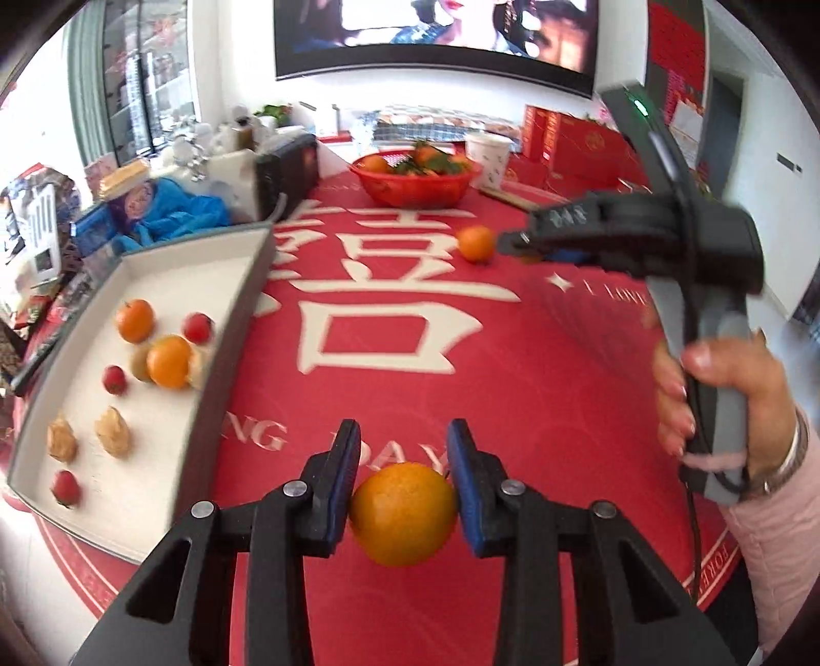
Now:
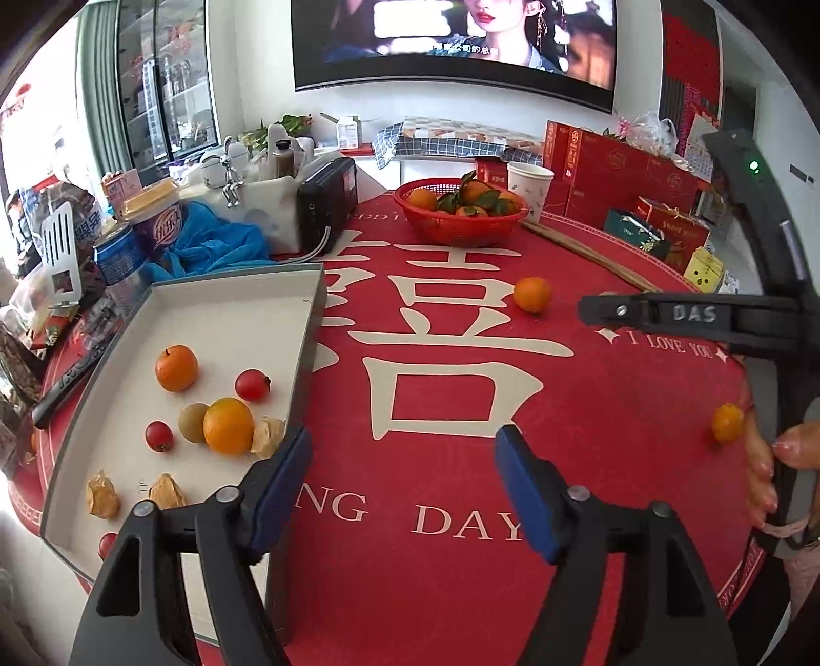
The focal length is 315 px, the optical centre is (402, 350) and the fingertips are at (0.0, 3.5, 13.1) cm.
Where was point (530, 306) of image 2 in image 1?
[473, 255]
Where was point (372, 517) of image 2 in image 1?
[290, 446]
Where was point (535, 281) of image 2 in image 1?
[478, 231]
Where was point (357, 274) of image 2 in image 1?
[309, 235]
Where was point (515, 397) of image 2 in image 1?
[449, 335]
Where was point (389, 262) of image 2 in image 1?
[340, 224]
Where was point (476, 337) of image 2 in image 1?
[415, 283]
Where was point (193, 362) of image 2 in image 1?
[150, 314]
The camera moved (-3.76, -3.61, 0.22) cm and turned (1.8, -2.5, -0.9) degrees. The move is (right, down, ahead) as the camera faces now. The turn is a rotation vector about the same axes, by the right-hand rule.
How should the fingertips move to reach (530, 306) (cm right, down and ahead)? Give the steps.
Same point in image 1: (473, 255)
Lens distortion: too large to triangulate
Estimated depth ≈ 25.6 cm
Right of the camera ≈ 11.1 cm
Down from the camera ≈ -3.8 cm
Offset = (right, down, depth) - fingertips = (11.1, -3.8, 25.6) - (0.0, 3.5, 13.1) = (11.1, -7.3, 12.5) cm
Would the fingertips close on that exact spot? no
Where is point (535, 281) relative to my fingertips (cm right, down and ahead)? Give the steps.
Same point in image 1: (478, 231)
Lens distortion: too large to triangulate
Estimated depth ≈ 25.5 cm
Right of the camera ≈ 11.7 cm
Down from the camera ≈ -6.1 cm
Offset = (right, down, depth) - fingertips = (11.7, -6.1, 25.5) - (0.0, 3.5, 13.1) = (11.7, -9.6, 12.4) cm
Would the fingertips close on that exact spot? no
